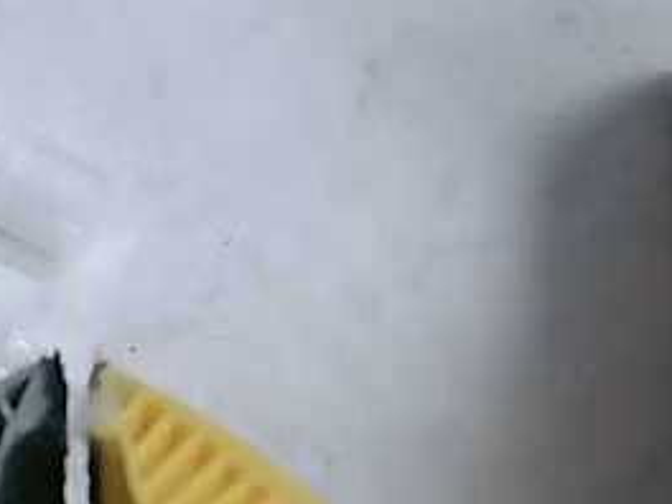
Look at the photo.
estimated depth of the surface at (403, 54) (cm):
25.2
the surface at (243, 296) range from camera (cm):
22.0
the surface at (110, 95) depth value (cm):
23.6
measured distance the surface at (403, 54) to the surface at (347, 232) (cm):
4.6
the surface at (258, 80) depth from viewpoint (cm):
24.3
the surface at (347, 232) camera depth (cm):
23.0
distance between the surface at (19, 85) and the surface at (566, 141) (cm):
11.4
